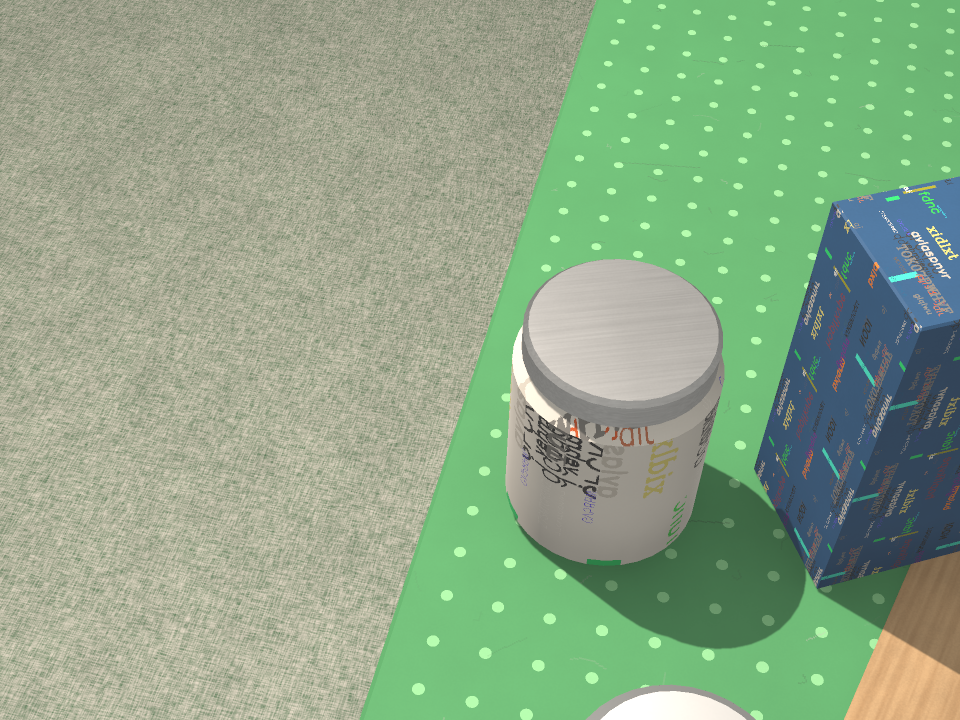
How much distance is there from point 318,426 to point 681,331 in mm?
1232

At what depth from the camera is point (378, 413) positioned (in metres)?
1.707

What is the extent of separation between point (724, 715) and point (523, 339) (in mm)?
167

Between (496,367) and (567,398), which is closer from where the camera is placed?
(567,398)

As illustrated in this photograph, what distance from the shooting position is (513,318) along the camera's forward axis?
642 mm

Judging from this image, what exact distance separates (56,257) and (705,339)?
1.547 meters

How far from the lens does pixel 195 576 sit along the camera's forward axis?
5.075 feet

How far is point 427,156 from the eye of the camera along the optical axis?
2030mm

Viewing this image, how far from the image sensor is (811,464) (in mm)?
527

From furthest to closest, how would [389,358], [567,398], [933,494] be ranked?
[389,358] > [933,494] > [567,398]

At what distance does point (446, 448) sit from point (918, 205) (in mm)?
1236

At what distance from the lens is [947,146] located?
0.730m

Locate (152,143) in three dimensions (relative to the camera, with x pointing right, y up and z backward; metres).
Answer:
(-0.498, 0.329, -2.038)

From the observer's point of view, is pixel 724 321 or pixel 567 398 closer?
pixel 567 398

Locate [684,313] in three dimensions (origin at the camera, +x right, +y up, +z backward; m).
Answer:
(0.076, 0.017, -0.501)

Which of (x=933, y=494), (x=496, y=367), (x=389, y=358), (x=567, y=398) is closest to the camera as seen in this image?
(x=567, y=398)

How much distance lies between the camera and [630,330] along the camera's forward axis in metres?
0.495

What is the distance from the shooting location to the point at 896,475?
0.493 m

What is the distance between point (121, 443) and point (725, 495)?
4.017 ft

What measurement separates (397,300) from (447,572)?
4.266ft

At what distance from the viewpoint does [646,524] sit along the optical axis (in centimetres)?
52.8

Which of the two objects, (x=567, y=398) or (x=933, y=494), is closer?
(x=567, y=398)

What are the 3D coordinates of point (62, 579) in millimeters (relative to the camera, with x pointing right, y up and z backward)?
(-480, -253, -1541)
